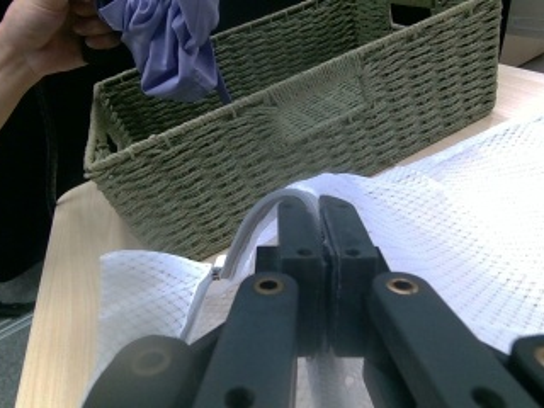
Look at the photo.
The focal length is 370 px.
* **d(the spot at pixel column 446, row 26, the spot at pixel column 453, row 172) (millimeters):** 129
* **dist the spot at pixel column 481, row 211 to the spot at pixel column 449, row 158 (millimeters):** 76
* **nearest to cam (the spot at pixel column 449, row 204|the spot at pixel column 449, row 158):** spot at pixel column 449, row 204
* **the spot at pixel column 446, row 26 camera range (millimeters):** 320
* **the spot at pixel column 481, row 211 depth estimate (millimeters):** 288
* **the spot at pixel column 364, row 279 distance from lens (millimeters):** 77
